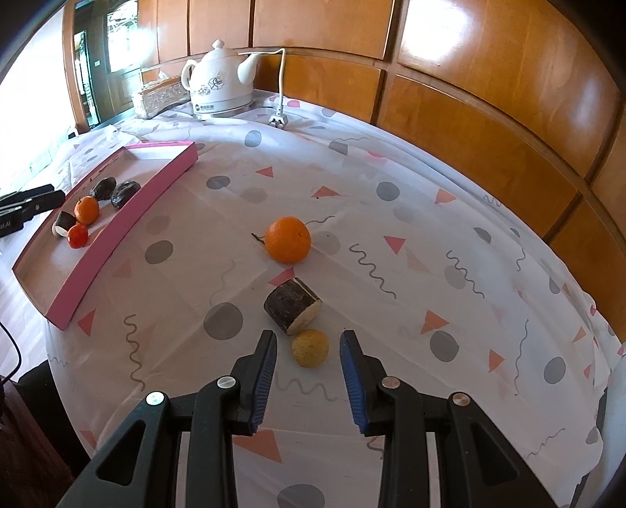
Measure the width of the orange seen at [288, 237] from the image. Around 3.9cm
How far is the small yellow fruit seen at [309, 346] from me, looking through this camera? Around 15.3cm
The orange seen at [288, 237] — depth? Around 19.3cm
